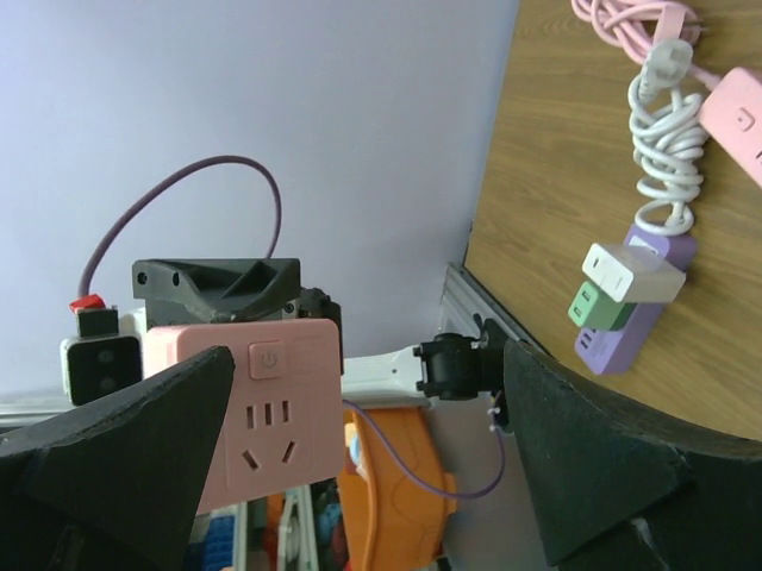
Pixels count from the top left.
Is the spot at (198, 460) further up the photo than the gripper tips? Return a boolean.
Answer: false
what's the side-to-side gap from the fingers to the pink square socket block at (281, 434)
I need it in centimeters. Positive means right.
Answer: -3.0
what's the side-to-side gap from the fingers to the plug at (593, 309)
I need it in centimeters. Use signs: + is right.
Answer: 19.7
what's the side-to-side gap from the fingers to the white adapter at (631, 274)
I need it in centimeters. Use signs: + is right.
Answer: 20.4
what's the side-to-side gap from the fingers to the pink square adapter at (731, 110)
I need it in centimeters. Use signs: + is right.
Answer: 26.4
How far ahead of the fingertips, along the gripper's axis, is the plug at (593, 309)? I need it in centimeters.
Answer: 17.6
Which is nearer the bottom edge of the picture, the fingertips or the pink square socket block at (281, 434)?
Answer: the pink square socket block at (281, 434)
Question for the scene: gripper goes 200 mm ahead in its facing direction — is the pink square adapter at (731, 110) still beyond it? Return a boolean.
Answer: true
